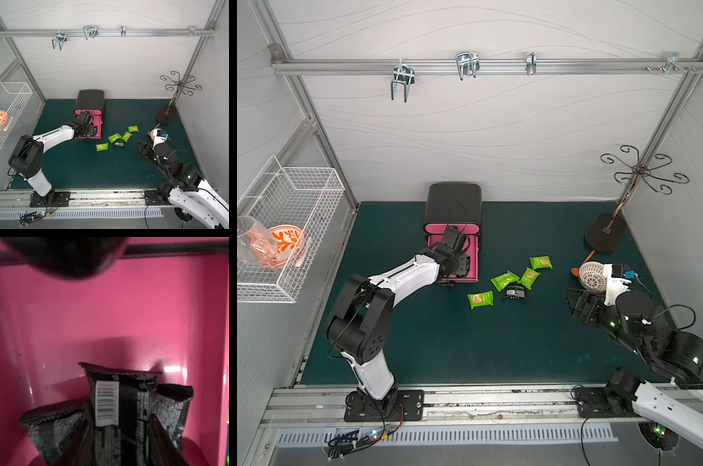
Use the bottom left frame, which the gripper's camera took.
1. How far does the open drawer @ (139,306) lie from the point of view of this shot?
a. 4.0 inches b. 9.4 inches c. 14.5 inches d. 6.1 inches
a. 4.0 inches
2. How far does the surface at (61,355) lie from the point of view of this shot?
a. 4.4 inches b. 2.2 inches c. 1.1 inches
a. 4.4 inches
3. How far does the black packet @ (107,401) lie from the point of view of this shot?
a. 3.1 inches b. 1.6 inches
a. 3.1 inches
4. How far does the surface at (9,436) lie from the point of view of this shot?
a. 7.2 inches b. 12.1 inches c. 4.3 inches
c. 4.3 inches
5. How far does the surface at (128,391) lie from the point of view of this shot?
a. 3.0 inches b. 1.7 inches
a. 3.0 inches
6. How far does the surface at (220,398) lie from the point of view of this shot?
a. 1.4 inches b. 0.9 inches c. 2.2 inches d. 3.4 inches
d. 3.4 inches
